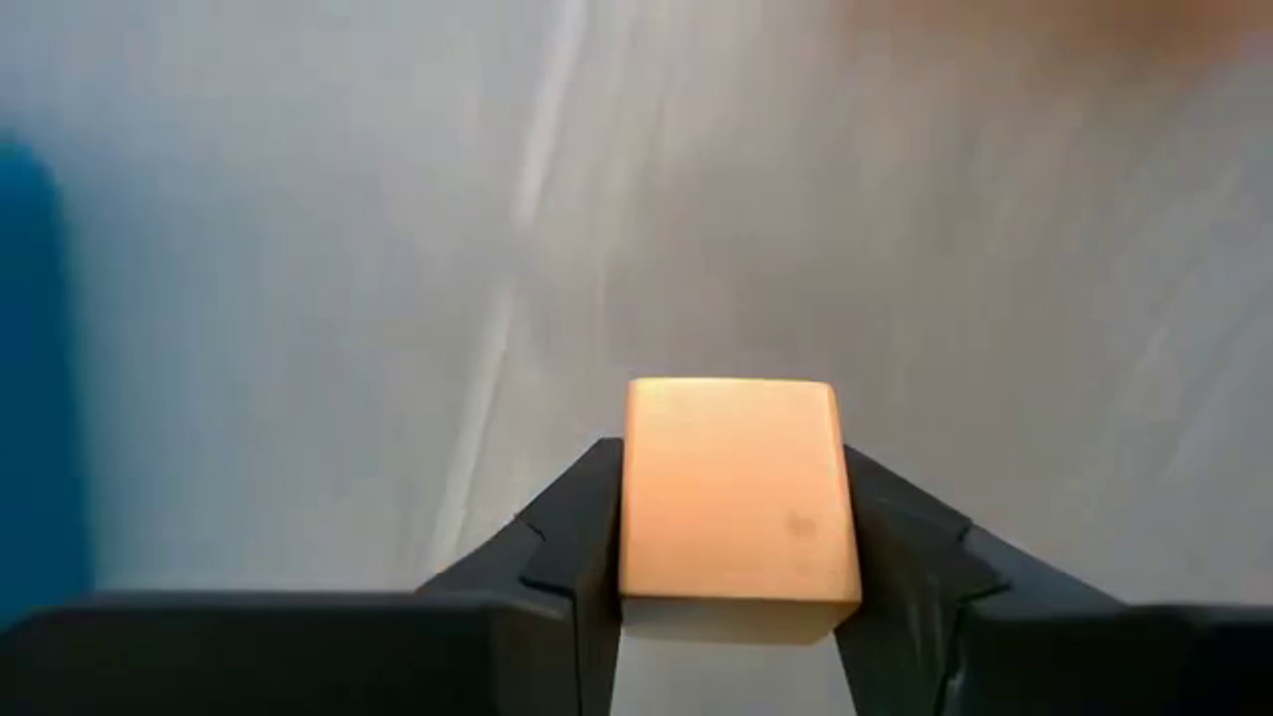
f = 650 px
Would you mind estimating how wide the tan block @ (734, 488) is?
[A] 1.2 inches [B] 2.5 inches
[A] 1.2 inches
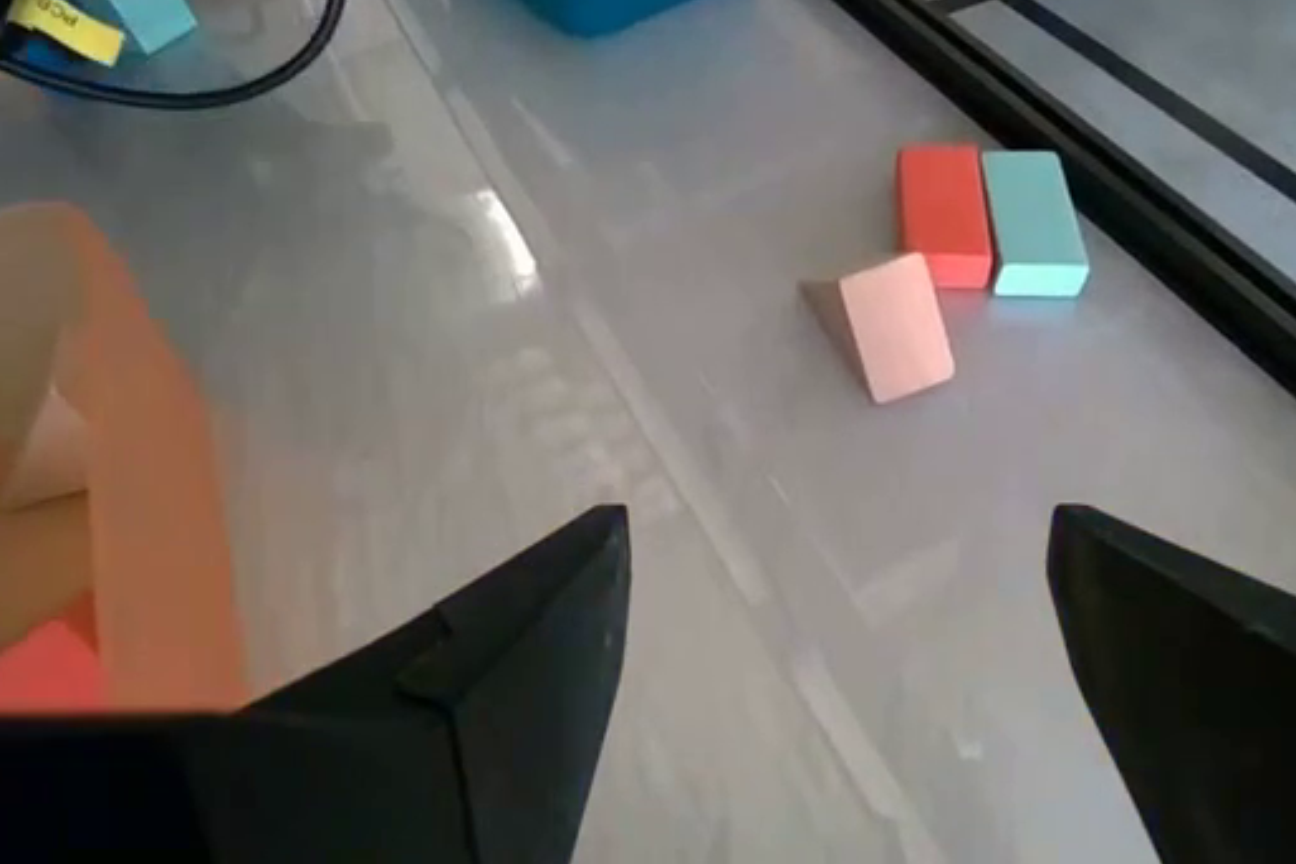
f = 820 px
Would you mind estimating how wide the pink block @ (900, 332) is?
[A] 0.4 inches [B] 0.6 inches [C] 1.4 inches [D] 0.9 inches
[C] 1.4 inches
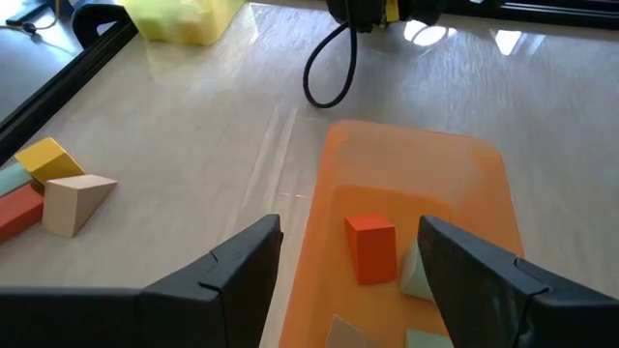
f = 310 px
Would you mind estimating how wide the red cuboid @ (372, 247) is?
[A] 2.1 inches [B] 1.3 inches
[B] 1.3 inches
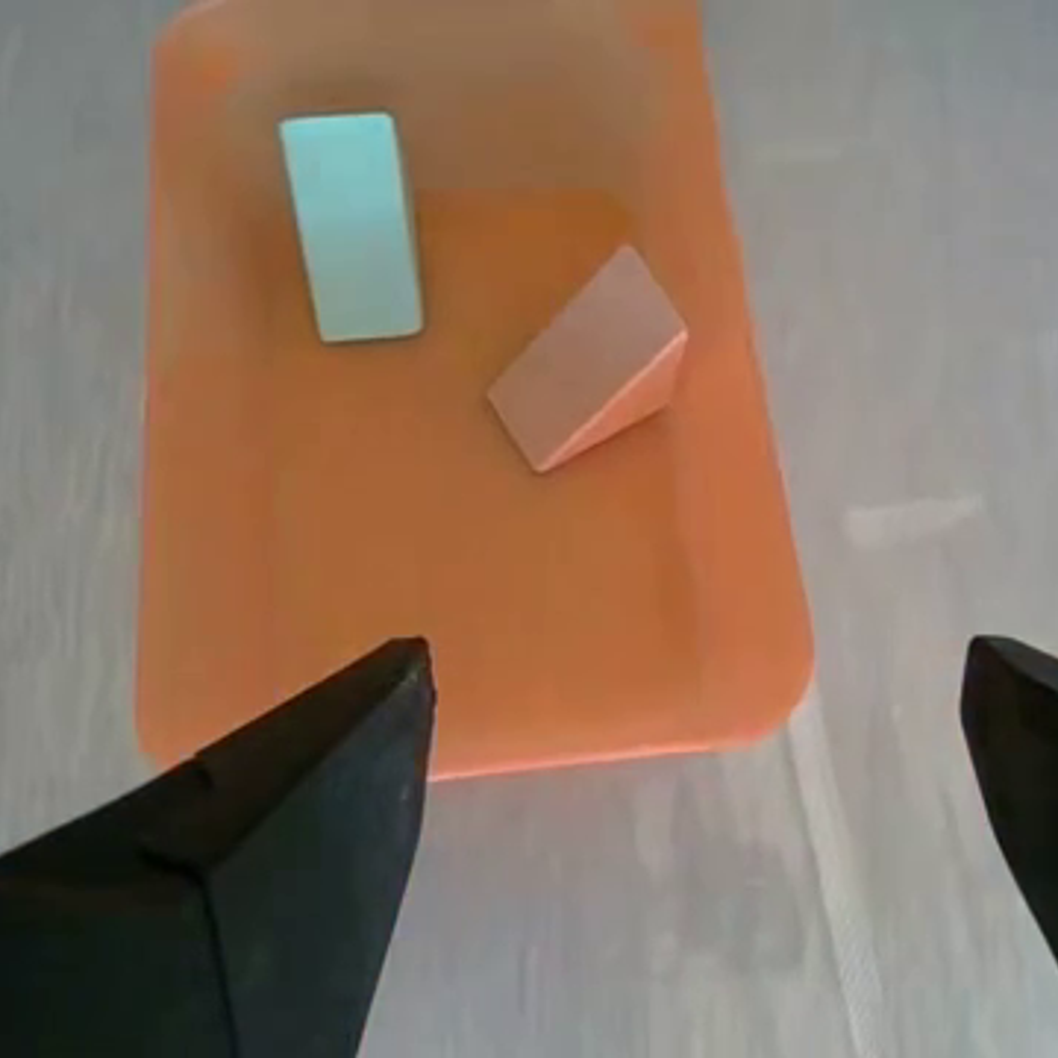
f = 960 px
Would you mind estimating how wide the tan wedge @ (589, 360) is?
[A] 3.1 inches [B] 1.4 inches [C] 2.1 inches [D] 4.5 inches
[B] 1.4 inches
